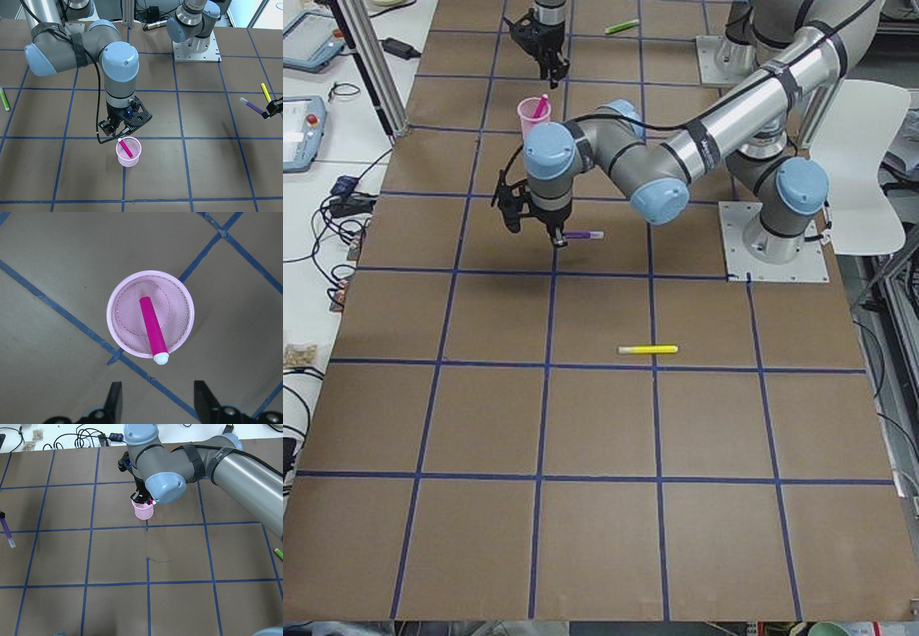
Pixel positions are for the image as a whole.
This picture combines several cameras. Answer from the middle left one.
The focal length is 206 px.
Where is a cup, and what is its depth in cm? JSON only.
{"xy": [109, 316], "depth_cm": 20.7}
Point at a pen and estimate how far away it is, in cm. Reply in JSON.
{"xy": [152, 327], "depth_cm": 21.7}
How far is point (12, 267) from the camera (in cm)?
28.5
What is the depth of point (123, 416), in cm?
32.2
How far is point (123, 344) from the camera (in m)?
0.211
